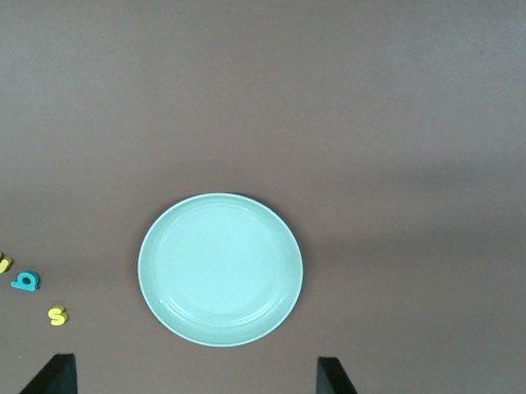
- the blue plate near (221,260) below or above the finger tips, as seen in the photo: above
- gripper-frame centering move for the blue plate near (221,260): 0.6 cm right / 3.5 cm down
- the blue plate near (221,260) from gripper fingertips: 35.0 cm
